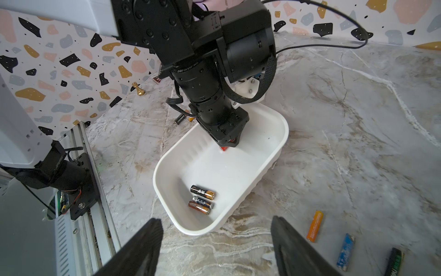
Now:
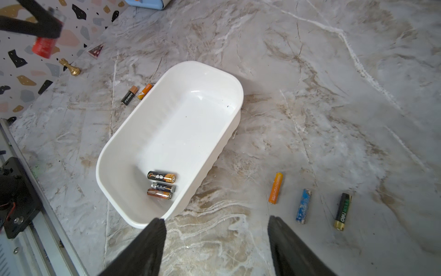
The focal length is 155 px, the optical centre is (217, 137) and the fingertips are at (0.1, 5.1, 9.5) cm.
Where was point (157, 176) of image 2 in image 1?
[199, 191]
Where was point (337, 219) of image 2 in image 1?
[385, 275]
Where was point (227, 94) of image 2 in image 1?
[270, 127]
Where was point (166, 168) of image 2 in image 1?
[207, 185]
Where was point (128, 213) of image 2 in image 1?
[177, 219]
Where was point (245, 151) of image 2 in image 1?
[283, 183]
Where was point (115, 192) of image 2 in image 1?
[166, 199]
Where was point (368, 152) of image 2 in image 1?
[424, 209]
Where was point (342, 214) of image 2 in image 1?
[392, 271]
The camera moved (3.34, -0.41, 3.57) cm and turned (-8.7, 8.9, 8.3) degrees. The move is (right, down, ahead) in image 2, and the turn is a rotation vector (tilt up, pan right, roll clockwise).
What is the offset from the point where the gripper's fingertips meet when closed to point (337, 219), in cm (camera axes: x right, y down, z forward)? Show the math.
Same point in image 1: (385, 275)
Lens distortion: small, but non-square pixels can throw off triangulation
Depth ≈ 19.4 cm
Right of the camera ≈ 15.1 cm
Down from the camera ≈ 9.7 cm
Offset = (right, down, depth) − fingertips = (15.1, 9.7, 19.4) − (0.1, 5.1, 9.5) = (15.0, 4.6, 9.9) cm
Between the fingers? no
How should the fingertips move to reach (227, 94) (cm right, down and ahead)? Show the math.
Same point in image 1: (270, 127)
Lens distortion: small
With the camera's turn undone = (270, 127) rotated by (8.7, -8.9, -8.3) degrees = (242, 98)
Shift in x = 242 − 227 = 15 px
Pixels from centre = 242 − 217 = 25 px
Depth = (focal length × move right − pixels from centre × move ahead) / shift = (155 × 3.34 − 25 × 3.57) / 15 = (517.7 − 89.25) / 15 = 428.45 / 15 = 28.6 cm
Right of the camera ≈ 1.9 cm
Down from the camera ≈ -7.4 cm
Offset = (right, down, depth) − fingertips = (1.9, -7.4, 28.6) − (0.1, 5.1, 9.5) = (1.8, -12.5, 19.1) cm
Between the fingers? no
